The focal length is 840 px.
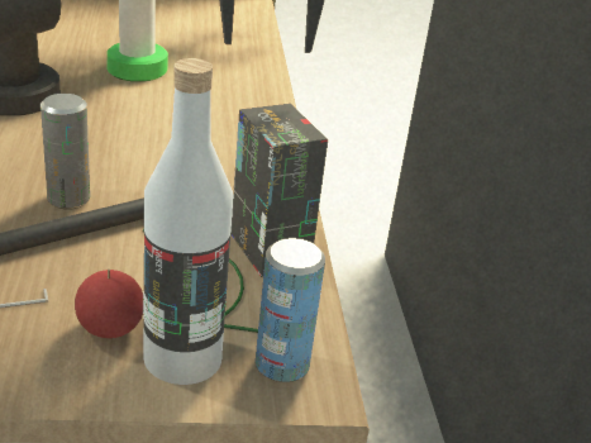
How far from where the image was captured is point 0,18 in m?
1.121

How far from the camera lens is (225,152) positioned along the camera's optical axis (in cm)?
117.3

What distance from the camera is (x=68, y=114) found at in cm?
93.8

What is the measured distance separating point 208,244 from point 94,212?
0.312m

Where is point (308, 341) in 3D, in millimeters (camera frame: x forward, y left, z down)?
(772, -11, 110)

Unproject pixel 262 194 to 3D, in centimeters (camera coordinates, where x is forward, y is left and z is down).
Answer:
(88.9, 3.5, -2.9)

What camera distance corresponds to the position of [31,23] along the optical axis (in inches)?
46.07

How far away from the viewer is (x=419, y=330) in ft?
6.129

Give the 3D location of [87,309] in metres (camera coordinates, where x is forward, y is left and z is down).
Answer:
(0.782, 0.197, 0.084)

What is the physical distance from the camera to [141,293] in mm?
810

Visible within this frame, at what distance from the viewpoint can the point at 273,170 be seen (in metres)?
0.860

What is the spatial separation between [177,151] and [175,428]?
250 mm

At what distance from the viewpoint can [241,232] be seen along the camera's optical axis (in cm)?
96.4

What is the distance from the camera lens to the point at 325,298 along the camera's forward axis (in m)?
0.912

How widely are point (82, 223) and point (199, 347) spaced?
0.274 meters
